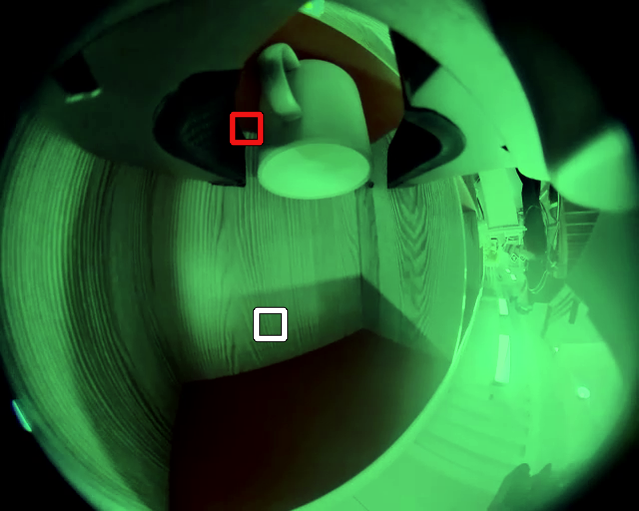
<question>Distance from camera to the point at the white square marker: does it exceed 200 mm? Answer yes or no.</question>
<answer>No</answer>
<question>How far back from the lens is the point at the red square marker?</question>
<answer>129 mm</answer>
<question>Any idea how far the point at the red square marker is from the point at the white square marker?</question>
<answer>223 mm</answer>
